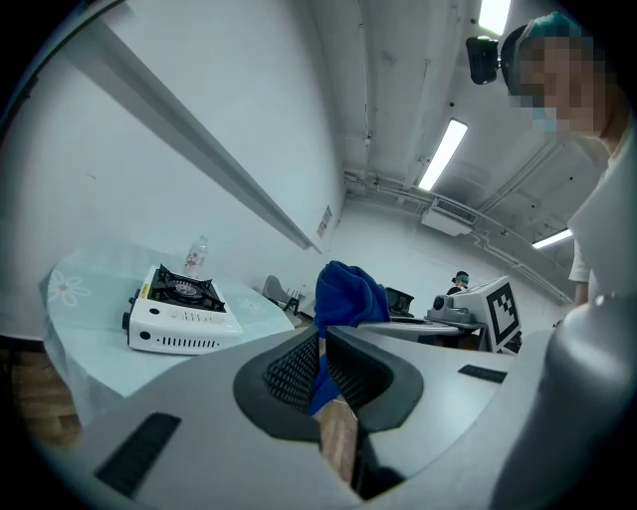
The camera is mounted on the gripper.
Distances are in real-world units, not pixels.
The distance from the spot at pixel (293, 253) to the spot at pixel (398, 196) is 2.56 m.
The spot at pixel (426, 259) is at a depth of 2.90 m.
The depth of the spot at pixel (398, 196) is 2.97 m.
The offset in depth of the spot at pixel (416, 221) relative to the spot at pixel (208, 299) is 2.74 m.
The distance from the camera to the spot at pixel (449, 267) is 2.76 m.
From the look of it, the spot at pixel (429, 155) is 1.76 m from the camera.
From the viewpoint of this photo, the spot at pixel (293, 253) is 2.34 m away.
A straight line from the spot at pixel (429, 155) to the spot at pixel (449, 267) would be 2.41 m long.
